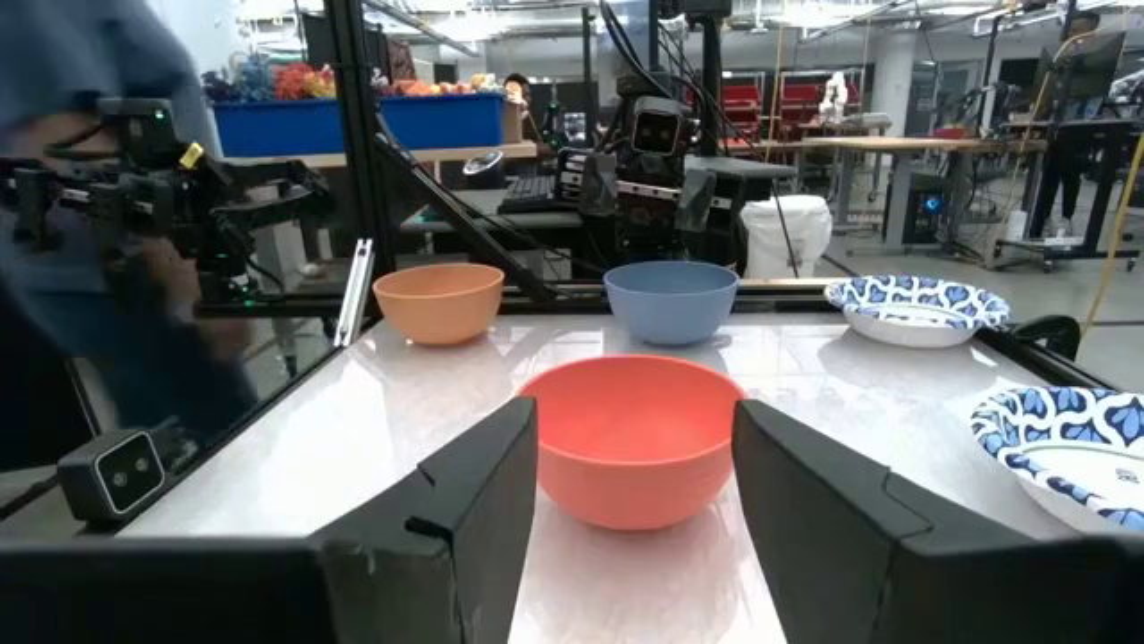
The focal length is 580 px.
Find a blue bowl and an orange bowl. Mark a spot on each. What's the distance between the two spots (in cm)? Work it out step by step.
Blue bowl: at (672, 319), depth ≈ 60.6 cm
Orange bowl: at (438, 301), depth ≈ 62.5 cm
Offset across the image ≈ 25.1 cm
Depth offset = 62.5 − 60.6 = 1.9 cm
Distance = √(offset across the image² + depth offset²) = √(25.1² + 1.9²) = 25.2 cm
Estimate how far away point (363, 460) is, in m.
0.460
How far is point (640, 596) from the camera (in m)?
0.305
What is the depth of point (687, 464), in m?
0.290
